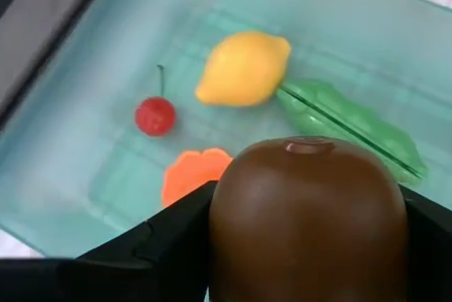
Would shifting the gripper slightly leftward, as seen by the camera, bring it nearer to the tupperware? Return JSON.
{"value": "yes"}
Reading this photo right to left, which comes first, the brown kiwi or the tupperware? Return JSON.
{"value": "the brown kiwi"}
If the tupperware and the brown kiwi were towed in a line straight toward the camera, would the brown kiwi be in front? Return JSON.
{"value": "yes"}
